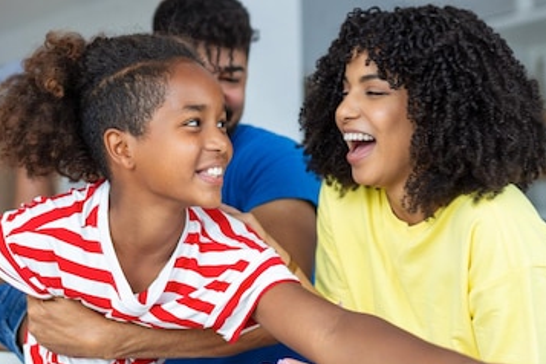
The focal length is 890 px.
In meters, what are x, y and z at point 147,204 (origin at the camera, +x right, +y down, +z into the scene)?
(-0.19, 0.03, 1.31)

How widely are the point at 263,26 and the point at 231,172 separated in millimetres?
3359

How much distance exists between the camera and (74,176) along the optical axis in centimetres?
151

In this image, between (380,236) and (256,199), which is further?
(256,199)

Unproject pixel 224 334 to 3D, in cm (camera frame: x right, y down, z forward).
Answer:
(-7, 22, 131)

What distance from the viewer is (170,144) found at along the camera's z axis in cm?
128

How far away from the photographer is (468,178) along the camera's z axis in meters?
1.35

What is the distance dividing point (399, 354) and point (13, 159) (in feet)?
2.64

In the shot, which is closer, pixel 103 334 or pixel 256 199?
pixel 103 334

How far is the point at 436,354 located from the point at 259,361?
67 cm

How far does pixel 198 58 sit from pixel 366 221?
38cm

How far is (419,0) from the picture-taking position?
20.4 feet

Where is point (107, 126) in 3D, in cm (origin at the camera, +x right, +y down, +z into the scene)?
(-25, -9, 137)

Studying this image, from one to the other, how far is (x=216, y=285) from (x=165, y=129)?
0.24 m

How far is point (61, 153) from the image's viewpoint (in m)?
1.44

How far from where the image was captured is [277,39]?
200 inches

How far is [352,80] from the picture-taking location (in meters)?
1.44

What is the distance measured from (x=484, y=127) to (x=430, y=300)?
27 cm

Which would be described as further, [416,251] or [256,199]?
[256,199]

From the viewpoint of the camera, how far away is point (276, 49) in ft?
16.6

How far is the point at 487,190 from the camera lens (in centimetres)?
131
